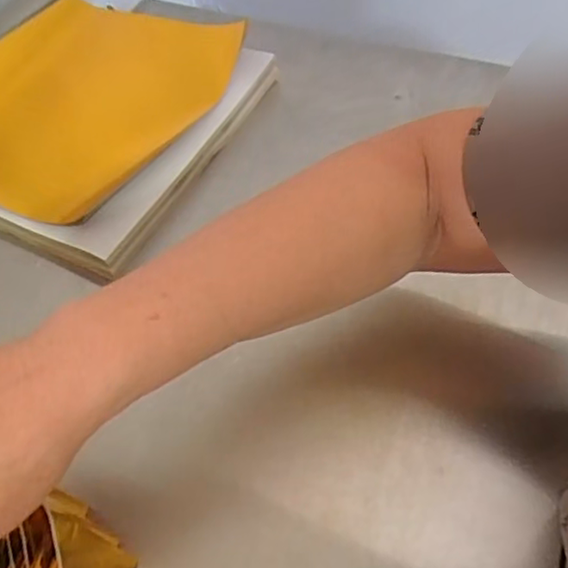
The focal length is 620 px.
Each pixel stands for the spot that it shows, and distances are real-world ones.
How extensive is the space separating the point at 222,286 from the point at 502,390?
11.42 inches

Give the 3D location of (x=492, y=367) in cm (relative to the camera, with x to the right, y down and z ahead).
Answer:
(16.0, 6.4, 48.4)

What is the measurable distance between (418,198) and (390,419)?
22.4 centimetres

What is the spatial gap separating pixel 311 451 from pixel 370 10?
0.77 metres

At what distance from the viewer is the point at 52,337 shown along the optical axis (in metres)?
0.27

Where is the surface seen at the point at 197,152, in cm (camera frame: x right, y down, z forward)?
(-6.8, -10.4, 49.0)

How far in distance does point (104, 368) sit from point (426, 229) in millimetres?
177

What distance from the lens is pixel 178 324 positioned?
0.899ft

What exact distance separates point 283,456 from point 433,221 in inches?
9.12

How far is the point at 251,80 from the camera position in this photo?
0.53 metres

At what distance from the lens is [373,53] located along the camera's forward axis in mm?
559

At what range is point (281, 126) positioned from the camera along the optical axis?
541 mm

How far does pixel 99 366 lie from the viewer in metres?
0.26

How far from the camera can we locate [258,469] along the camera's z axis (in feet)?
1.54

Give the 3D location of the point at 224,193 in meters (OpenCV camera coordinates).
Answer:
(-0.048, -0.074, 0.503)

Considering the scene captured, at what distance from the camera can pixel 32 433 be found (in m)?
0.25

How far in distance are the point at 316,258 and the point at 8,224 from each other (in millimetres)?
280

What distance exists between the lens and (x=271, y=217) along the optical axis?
0.30m
